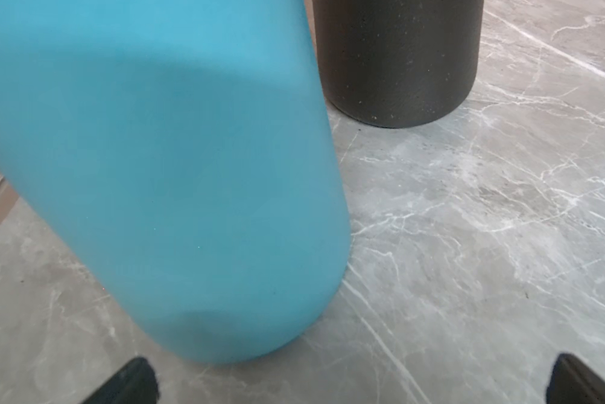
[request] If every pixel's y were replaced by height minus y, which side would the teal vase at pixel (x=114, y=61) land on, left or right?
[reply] left
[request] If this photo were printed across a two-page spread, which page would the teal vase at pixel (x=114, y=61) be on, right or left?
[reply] left
